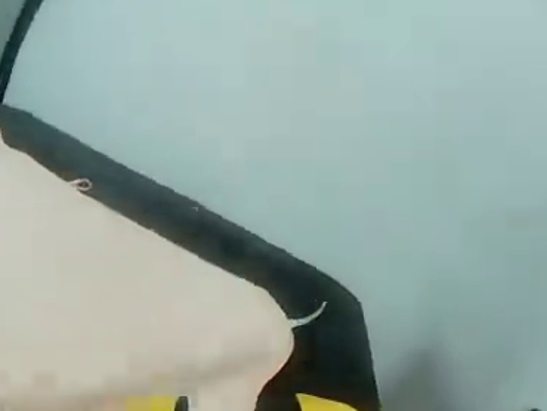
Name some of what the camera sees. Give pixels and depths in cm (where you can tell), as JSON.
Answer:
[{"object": "towel", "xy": [24, 299]}, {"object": "white tag", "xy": [300, 321], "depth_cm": 35.1}]

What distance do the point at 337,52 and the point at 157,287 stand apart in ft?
1.736

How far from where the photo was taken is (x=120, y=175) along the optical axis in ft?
1.839

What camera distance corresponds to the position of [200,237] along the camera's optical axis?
1.482 ft

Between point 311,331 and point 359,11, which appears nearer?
point 311,331

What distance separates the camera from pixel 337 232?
1.926 ft

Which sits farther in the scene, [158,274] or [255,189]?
[255,189]

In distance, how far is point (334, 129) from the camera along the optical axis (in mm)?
568

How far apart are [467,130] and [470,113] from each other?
1.47 inches

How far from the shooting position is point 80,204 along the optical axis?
335 millimetres

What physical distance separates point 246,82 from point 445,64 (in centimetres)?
40.1

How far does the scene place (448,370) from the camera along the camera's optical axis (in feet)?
1.816

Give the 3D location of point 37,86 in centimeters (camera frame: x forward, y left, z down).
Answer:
(71.5, 70.4, -40.7)

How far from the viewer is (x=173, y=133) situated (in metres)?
0.638

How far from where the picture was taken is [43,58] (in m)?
0.701

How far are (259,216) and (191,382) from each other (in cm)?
45.7

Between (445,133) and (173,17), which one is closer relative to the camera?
(445,133)

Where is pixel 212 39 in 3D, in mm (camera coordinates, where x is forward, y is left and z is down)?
(599, 121, -364)
